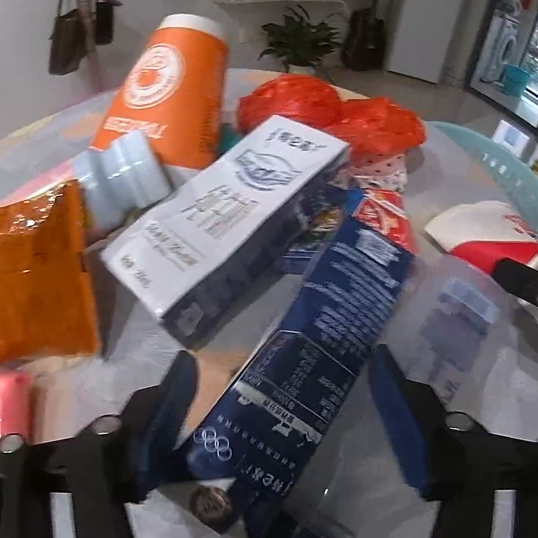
(1) Suppose the image is rotated so its right edge becomes the top edge. Would the orange wrapper be above or below the orange cup?
Solution: below
(2) Suppose I mirror this picture across its horizontal axis. Would the orange cup then appear on the right or left?
Solution: left
(3) To stretch a string straight from the camera to one object, which needs the longer string, the orange wrapper or the orange cup?
Solution: the orange cup
(4) If the gripper ignored the item closer to the image's bottom edge, which of the orange cup or the orange wrapper would it pick?
Solution: the orange cup
